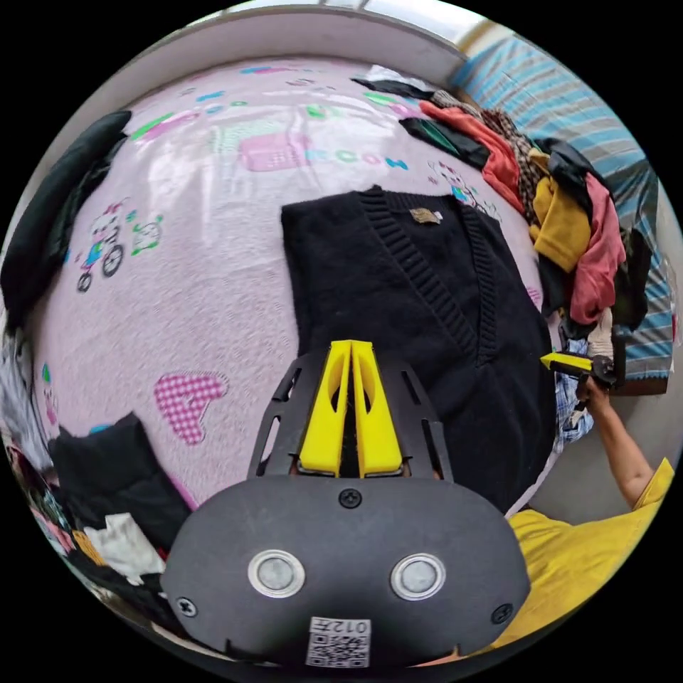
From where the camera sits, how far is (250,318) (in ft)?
0.599

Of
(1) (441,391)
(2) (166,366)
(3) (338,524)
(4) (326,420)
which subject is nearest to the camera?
(3) (338,524)

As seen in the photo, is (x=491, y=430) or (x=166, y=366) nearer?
(x=166, y=366)

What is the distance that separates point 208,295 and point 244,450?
0.162 metres

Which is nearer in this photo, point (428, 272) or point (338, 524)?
point (338, 524)

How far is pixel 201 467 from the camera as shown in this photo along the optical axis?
159 millimetres

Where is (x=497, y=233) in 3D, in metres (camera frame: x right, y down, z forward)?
(0.301, -0.224, 0.283)

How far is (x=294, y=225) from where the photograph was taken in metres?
0.187

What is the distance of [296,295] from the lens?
192 mm

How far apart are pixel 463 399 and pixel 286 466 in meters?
0.241

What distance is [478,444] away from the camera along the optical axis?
0.236 meters

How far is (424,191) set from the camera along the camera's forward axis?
0.261m

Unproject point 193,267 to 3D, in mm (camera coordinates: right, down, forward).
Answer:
(-166, -88, 172)

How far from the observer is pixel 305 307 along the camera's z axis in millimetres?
192

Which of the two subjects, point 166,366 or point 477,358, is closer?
point 166,366

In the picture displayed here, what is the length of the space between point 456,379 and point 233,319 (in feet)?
0.862

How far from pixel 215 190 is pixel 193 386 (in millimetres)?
248

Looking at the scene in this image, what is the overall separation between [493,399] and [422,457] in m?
0.265

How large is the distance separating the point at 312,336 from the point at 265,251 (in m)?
0.107

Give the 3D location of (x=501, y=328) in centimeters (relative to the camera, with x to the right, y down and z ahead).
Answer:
(25.0, -3.0, 25.9)

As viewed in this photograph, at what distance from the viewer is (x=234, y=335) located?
0.178 metres

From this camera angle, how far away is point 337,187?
221 millimetres

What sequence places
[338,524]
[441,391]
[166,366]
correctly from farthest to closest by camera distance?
[441,391]
[166,366]
[338,524]
